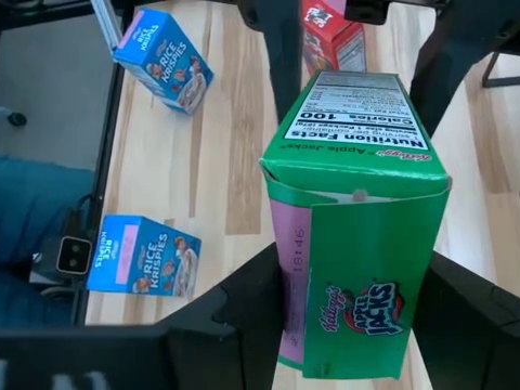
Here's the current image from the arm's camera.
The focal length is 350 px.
Is the blue box at [156, 53] too wide to fit in a gripper that opens to 3cm? Return a boolean.
Answer: true
Horizontally in the image, is the red box at [334, 36] on the left or the right of the blue box at [156, 53]?
Answer: right
